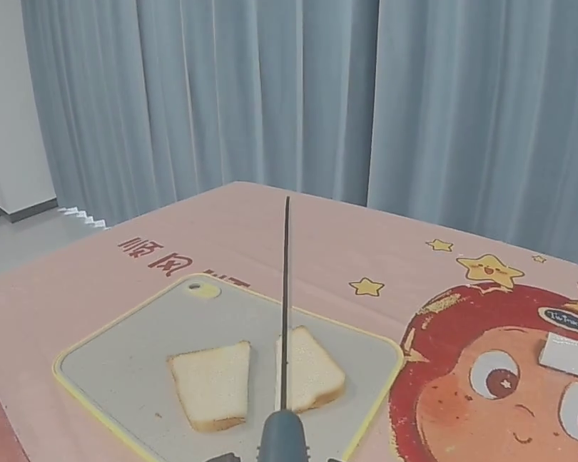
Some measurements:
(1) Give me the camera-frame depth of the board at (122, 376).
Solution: 0.271 m.
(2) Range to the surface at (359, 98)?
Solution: 1.065 m.
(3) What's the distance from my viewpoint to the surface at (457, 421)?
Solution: 0.228 m.
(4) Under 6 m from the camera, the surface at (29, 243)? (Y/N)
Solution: Y.
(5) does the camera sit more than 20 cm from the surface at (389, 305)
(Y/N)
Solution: Y.
